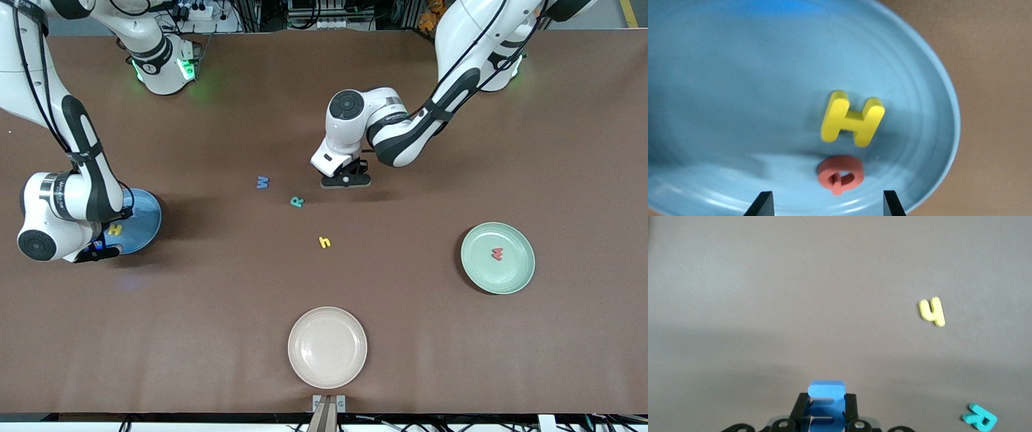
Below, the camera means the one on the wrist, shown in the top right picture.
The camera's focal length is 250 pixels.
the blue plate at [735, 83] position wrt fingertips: 4.5 cm to the left, 7.7 cm up, 2.9 cm back
